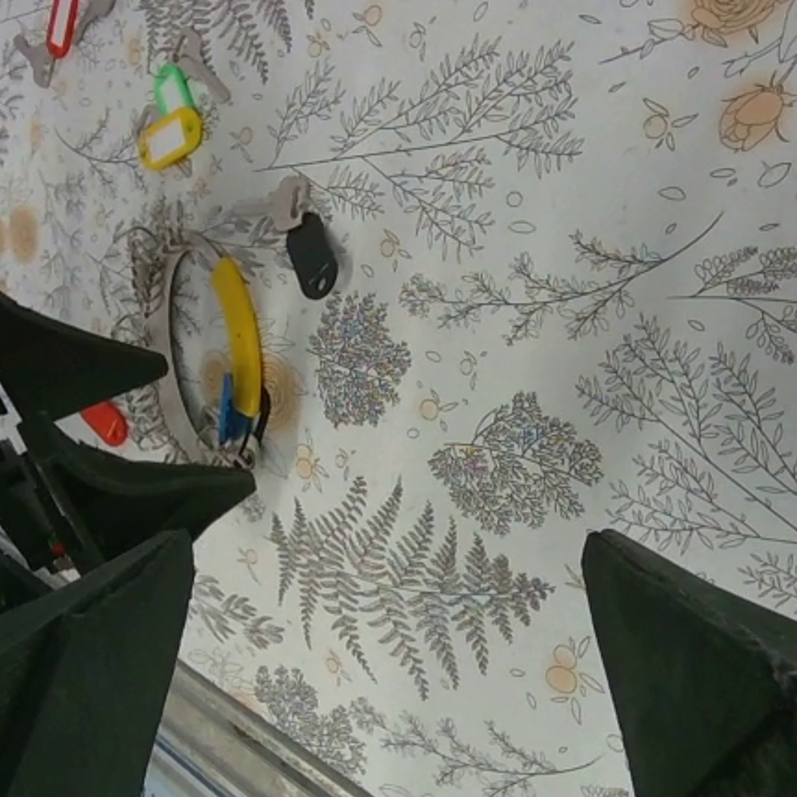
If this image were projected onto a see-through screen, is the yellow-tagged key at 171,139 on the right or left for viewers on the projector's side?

left

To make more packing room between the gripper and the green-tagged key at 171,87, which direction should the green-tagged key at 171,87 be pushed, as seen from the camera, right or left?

left

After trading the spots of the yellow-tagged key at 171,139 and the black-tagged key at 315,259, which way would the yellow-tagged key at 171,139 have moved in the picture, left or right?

right

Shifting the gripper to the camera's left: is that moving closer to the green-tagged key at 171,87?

yes

